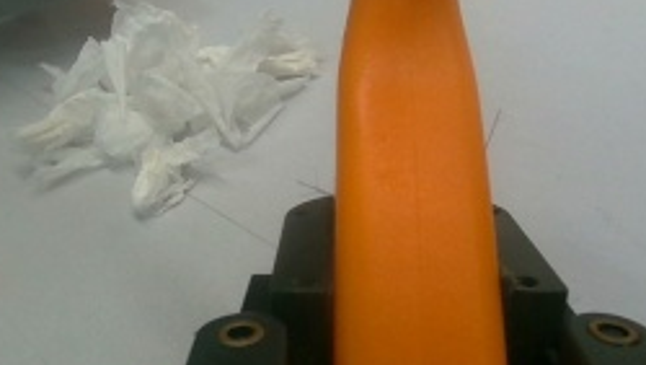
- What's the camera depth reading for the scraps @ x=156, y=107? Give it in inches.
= 11.4
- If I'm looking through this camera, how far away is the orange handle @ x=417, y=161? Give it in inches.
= 3.2
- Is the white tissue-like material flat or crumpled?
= It is crumpled.
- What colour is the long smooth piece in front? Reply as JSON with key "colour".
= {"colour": "orange"}
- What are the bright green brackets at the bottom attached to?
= The brackets at the bottom are black, not bright green, and they sit on either side of the long smooth piece.
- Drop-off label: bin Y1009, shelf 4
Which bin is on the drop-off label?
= The label says bin Y1009.
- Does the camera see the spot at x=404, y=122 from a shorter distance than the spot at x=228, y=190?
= Yes.
